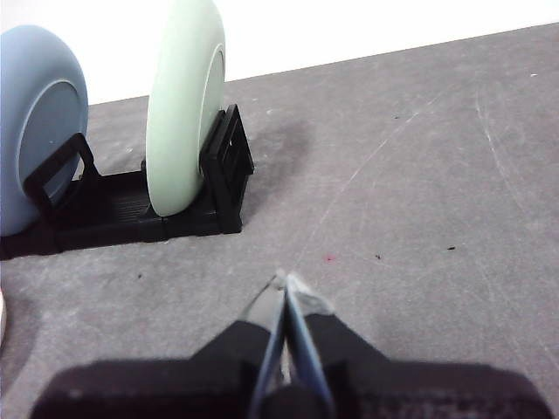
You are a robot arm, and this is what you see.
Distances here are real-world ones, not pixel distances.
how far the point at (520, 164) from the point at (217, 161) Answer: Roughly 275 millimeters.
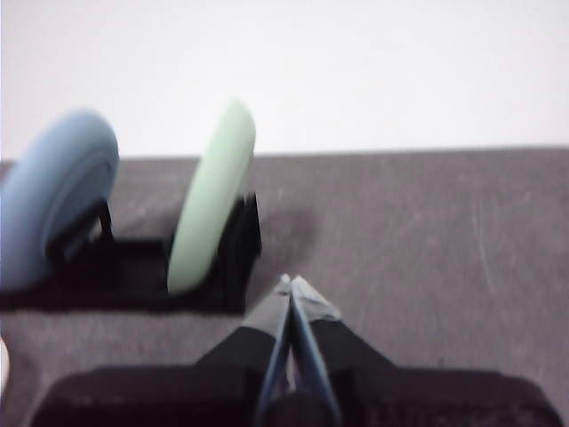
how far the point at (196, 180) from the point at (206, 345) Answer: Roughly 151 millimeters.
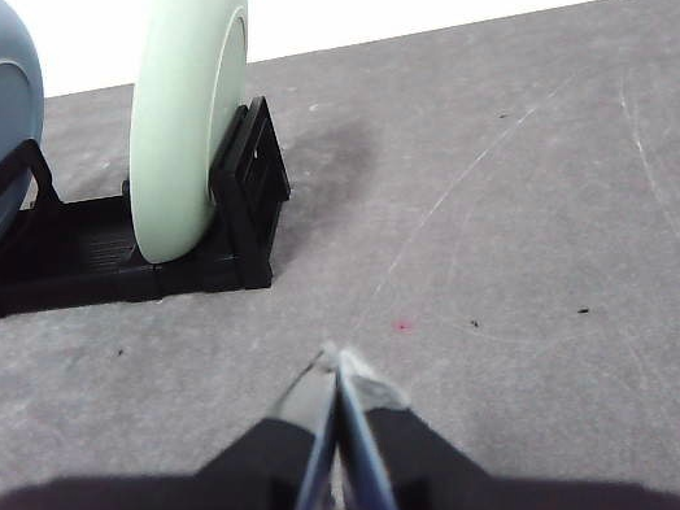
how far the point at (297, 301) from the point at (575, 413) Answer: Roughly 161 millimeters.
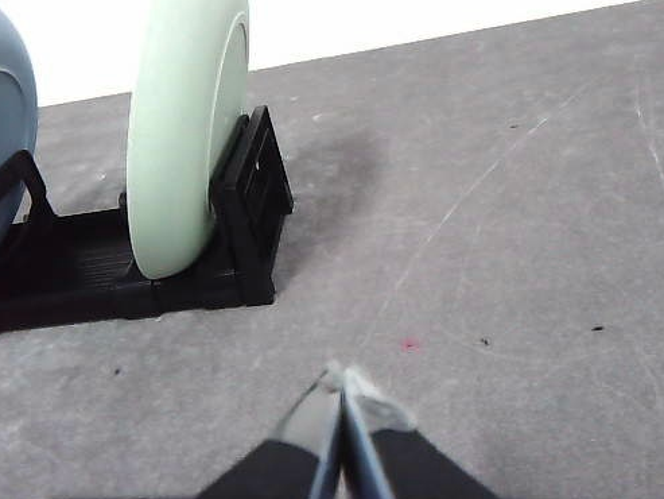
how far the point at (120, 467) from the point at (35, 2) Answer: Roughly 673 millimeters.
